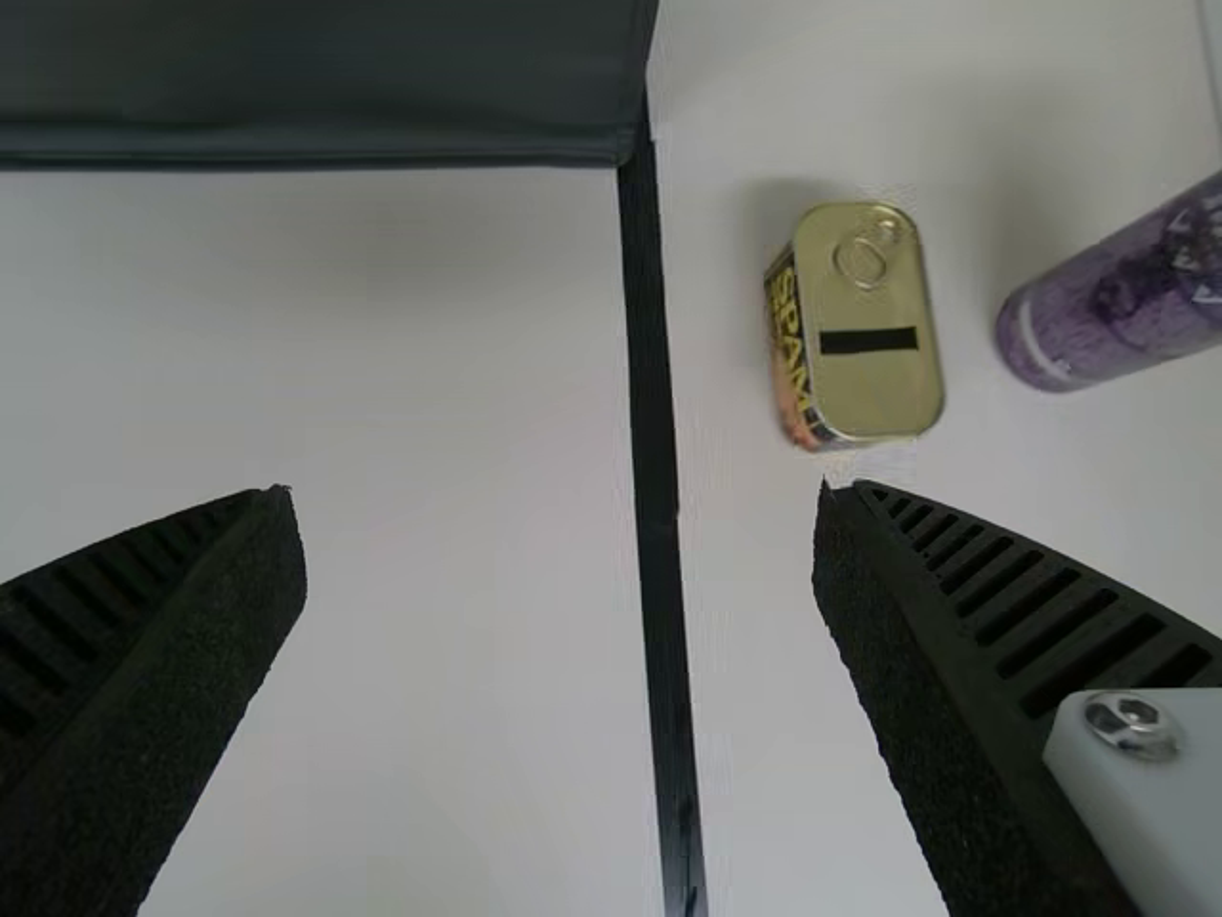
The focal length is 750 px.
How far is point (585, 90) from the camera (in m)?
0.307
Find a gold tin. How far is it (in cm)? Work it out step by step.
Location: (883, 344)
Opposite edges: (829, 206), (868, 443)
Size in the image = sqrt((868 - 829)^2 + (443 - 206)^2) = 240 px
Actual size: about 10.1 cm
Depth = focal length * actual size / size in the image = 750 * 10.1 / 240 = 31.6 cm
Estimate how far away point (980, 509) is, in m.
0.350
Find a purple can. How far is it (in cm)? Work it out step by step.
Location: (1108, 308)
Opposite edges: (1098, 243), (1166, 360)
Size in the image = sqrt((1166 - 1098)^2 + (360 - 243)^2) = 135 px
Actual size: about 5.3 cm
Depth = focal length * actual size / size in the image = 750 * 5.3 / 135 = 29.4 cm
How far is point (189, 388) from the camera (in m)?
0.318
